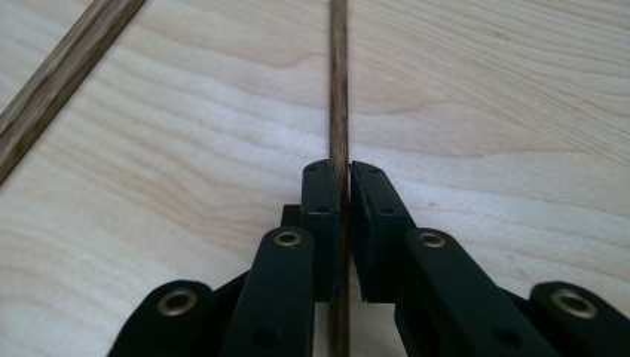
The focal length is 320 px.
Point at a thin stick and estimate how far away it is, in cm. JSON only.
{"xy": [31, 110], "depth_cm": 11.6}
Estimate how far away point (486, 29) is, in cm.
14.0
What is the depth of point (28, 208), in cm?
11.0
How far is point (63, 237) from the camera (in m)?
0.108
